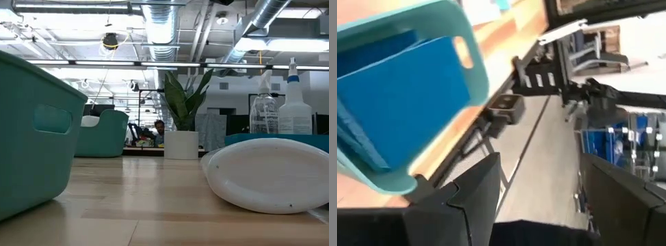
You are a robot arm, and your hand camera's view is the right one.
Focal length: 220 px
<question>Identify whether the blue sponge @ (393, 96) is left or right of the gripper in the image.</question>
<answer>left</answer>
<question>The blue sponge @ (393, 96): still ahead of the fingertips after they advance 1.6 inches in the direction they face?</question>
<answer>yep</answer>
